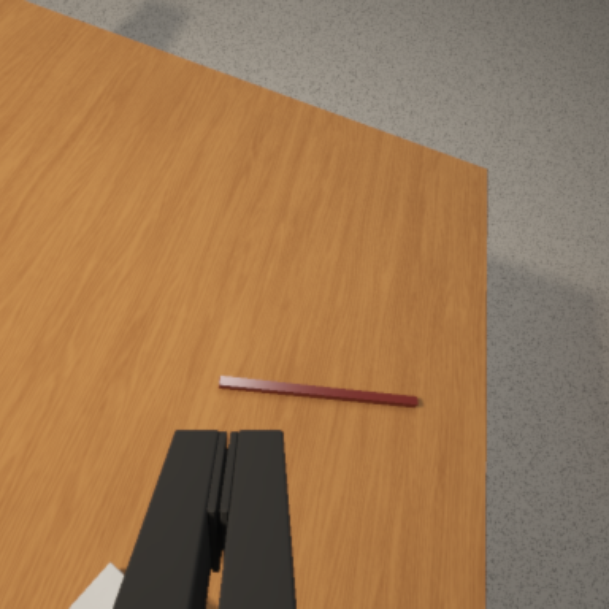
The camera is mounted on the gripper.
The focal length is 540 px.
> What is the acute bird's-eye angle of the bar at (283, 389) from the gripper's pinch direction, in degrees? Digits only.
0
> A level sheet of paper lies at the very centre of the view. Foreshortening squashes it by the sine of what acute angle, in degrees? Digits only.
54
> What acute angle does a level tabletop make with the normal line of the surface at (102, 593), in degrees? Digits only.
90
